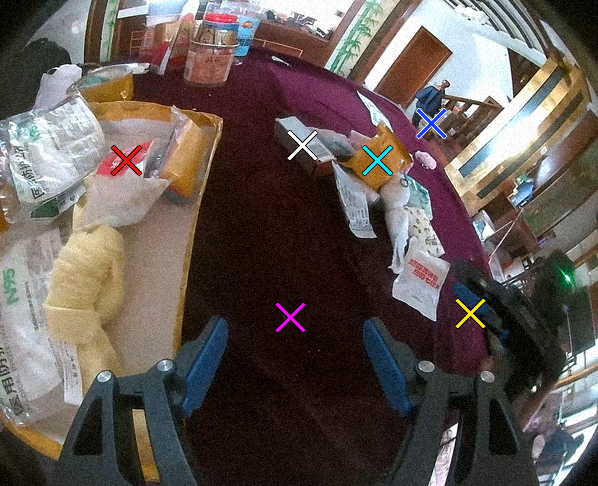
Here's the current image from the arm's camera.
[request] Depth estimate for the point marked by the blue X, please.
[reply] 96.9 in.
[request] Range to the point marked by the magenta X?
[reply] 6.7 in.
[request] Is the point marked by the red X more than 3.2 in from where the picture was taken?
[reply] Yes.
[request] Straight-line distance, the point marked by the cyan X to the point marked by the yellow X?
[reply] 10.6 in.
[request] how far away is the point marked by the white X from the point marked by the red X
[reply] 7.2 in.
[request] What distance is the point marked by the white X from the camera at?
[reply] 9.3 in.
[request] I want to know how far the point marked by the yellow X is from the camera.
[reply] 10.8 in.
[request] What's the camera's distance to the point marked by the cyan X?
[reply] 9.9 in.
